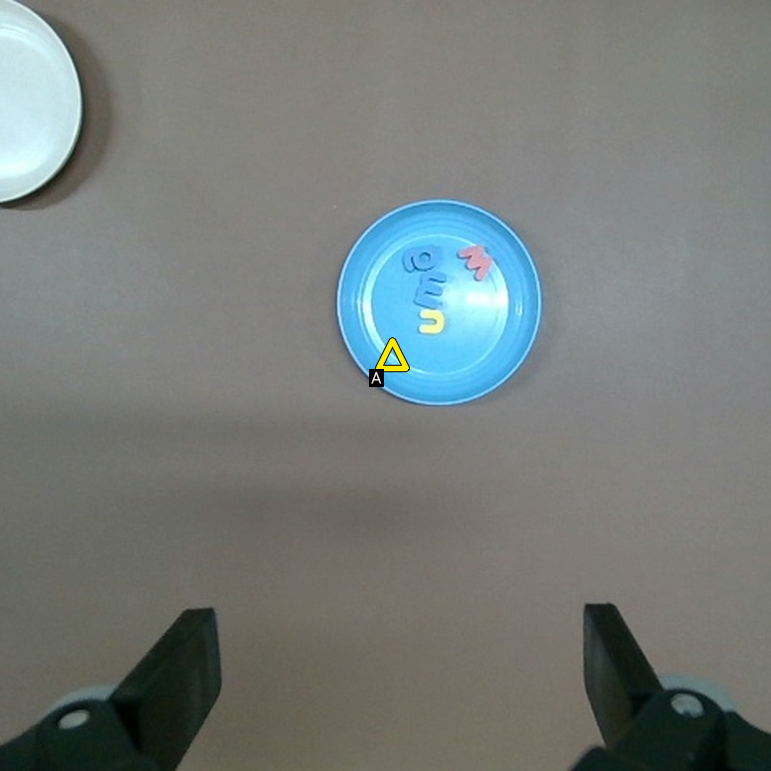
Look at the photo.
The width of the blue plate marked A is 200 mm.
